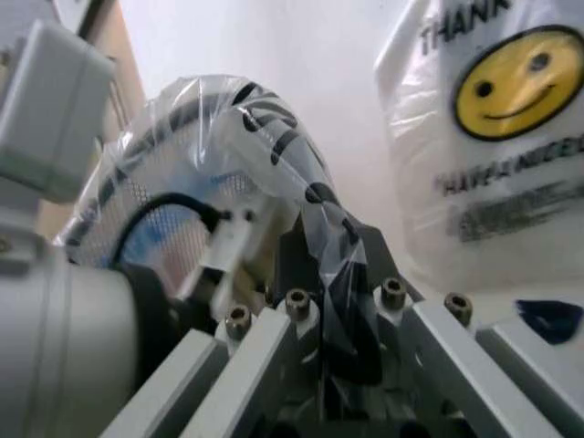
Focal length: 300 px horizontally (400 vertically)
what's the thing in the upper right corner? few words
white plastic bag with a smiley face

Please compute the straight-line distance between the spot at 130,163 and the garbage bag at 228,119. Report lengths in cm.
approx. 7.0 cm

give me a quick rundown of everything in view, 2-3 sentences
The gripper's grey fingers are at the bottom, with translucent plastic with dark printing bunched up between them. That plastic is draped over a mesh container on the left, next to some blurry white and grey robot hardware. On the right, a white plastic bag with a yellow smiley face and printed text lies on a pale surface.

The spot at 67,176 is how far from the spot at 235,21 (cm)?
approx. 56.4 cm

Camera-to-garbage bag at 228,119 range (cm)?
approx. 14.1 cm

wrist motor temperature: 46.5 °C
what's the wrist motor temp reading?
46.5 °C

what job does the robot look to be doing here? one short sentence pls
It seems to be handling a plastic bag over a mesh bin, probably fitting it as a liner or taking it off.

